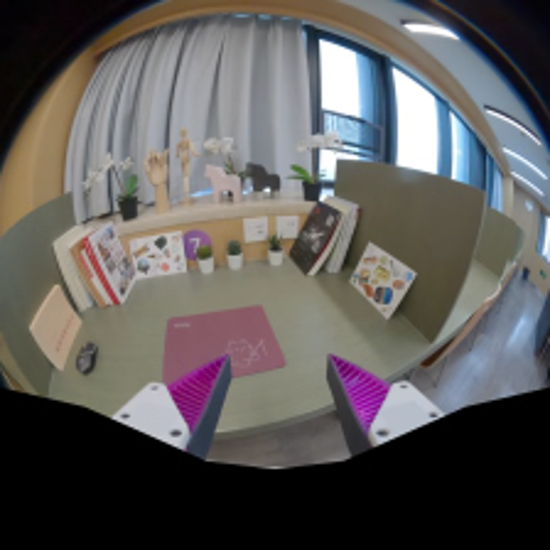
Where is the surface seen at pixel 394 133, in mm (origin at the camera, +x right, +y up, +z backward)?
(906, 1072, -1175)

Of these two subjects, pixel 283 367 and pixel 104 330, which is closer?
pixel 283 367

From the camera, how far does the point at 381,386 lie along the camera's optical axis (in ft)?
0.321

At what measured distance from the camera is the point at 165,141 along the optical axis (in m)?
0.804

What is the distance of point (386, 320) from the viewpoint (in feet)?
1.726

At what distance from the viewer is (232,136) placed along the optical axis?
90.8 centimetres

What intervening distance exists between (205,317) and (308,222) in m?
0.512

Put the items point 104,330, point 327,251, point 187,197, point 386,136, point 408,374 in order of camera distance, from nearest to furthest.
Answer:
point 104,330 → point 327,251 → point 187,197 → point 408,374 → point 386,136

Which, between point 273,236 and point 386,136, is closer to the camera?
point 273,236

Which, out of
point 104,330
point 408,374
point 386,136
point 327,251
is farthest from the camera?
point 386,136

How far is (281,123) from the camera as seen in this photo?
906 millimetres

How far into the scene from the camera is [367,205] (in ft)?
2.031

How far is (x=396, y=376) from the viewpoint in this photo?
400 millimetres

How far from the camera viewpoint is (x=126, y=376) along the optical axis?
0.346 m

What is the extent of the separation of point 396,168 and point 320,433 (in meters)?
1.175

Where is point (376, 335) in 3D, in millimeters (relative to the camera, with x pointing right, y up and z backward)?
(254, -152, -481)

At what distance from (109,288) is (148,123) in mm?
767

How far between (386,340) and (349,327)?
10.3 centimetres

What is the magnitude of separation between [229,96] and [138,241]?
0.849 meters

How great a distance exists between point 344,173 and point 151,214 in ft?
2.413

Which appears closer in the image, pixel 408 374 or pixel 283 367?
pixel 283 367

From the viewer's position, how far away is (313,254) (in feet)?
2.392

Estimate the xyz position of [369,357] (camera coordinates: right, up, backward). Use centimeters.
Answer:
(21.1, -18.6, -42.3)
